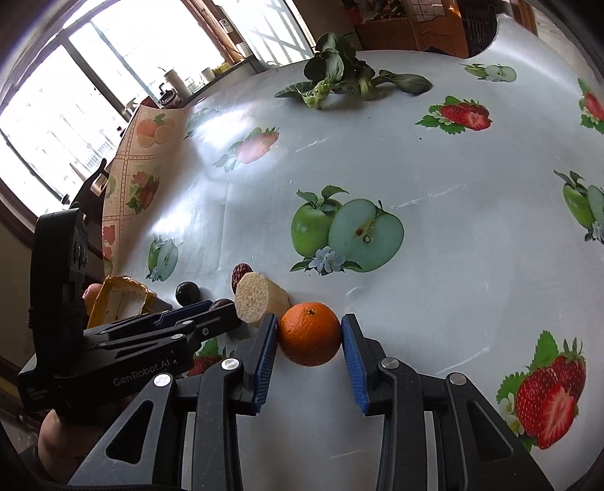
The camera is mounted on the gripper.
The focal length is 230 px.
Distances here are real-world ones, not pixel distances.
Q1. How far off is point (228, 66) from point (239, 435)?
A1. 1806 millimetres.

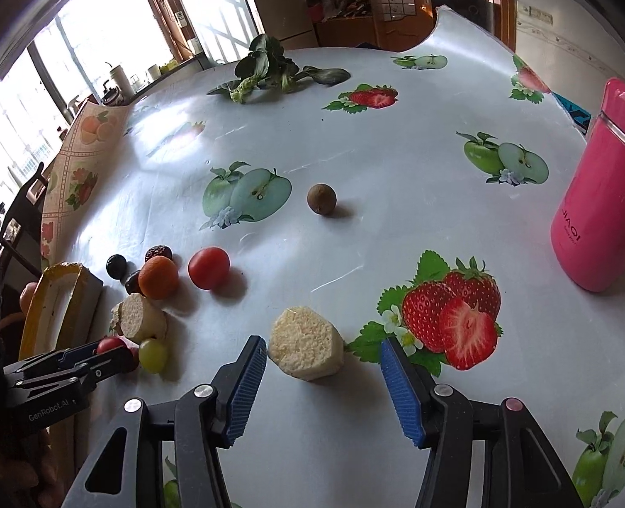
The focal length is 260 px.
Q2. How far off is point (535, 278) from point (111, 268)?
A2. 371 millimetres.

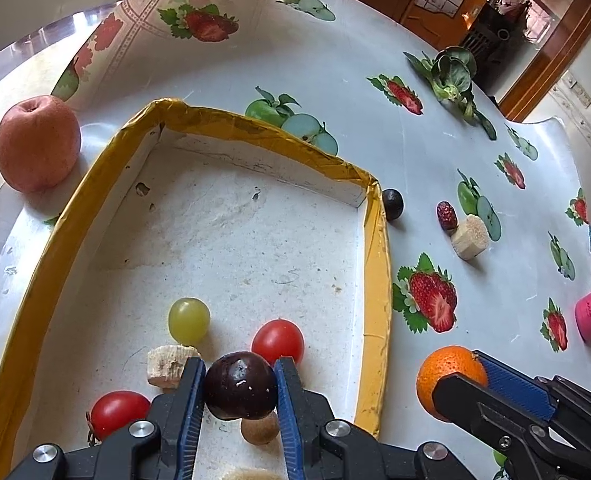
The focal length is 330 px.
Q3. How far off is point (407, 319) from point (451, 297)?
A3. 67 millimetres.

